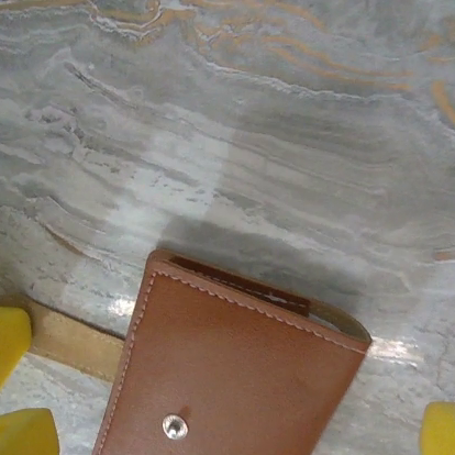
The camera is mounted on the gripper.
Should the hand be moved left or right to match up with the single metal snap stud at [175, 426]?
left
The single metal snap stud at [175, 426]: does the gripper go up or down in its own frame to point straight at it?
down
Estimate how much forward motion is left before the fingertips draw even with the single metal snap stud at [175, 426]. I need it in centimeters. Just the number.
3.6
